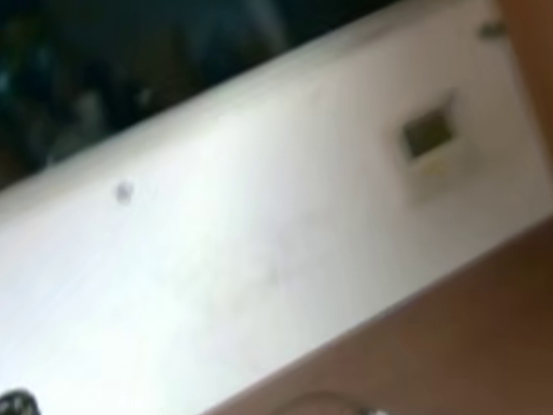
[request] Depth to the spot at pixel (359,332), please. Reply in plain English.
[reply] Somewhere near 84.4 cm.
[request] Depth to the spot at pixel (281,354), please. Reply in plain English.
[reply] Somewhere near 85.1 cm.
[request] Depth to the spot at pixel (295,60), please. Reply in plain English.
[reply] Somewhere near 79.3 cm.
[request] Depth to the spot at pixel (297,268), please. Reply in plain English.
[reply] Somewhere near 83.0 cm.
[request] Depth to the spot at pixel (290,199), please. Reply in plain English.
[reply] Somewhere near 80.9 cm.
